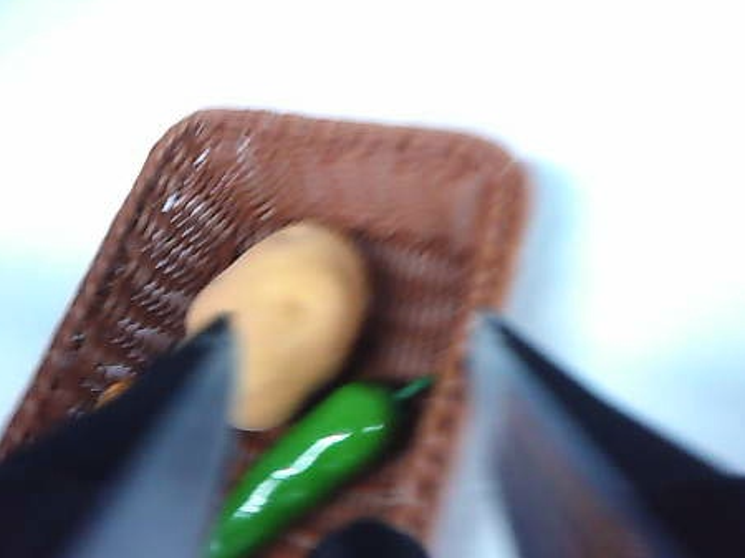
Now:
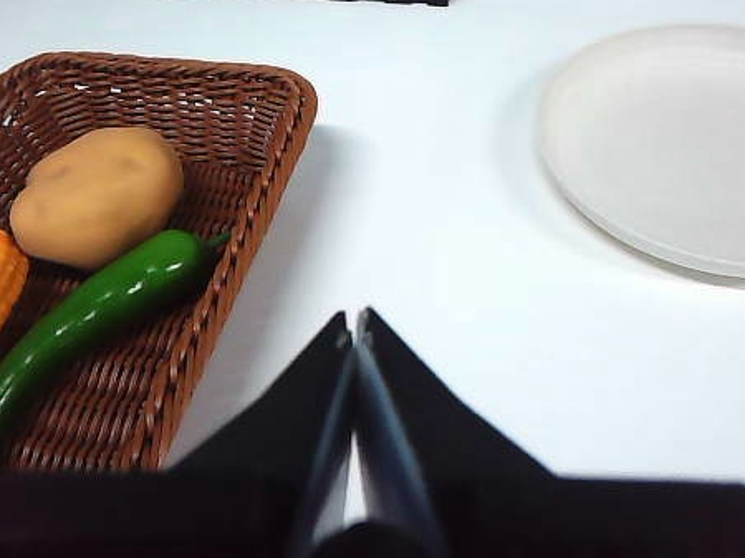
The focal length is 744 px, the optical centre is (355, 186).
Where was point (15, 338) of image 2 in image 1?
hidden
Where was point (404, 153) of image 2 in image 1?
[661, 203]
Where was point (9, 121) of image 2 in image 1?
[171, 202]
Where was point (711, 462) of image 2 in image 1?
out of view
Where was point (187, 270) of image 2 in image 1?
[378, 453]
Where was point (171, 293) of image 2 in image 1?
[362, 477]
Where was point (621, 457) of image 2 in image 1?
out of view
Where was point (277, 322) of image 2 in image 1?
hidden
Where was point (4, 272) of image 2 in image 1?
hidden
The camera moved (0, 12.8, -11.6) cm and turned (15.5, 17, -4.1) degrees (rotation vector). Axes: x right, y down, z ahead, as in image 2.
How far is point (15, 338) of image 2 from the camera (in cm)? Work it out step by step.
Same point in image 1: hidden, so can't triangulate
Depth by eye: about 36.6 cm
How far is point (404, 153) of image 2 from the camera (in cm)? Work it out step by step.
Same point in image 1: (661, 203)
Lens distortion: small
Without the rotation = (661, 203) rotated by (-15.5, -17, 4.1) degrees = (423, 417)
Parallax in y = 417 - 153 = 264 px
Pixels from centre = 417 - 186 = 231 px
Depth = (focal length * move down - pixels from centre * move ahead) / parallax = (744 * 12.8 - 231 * (-11.6)) / 264 = (9523.2 - (-2679.6)) / 264 = 12202.8 / 264 = 46.2 cm
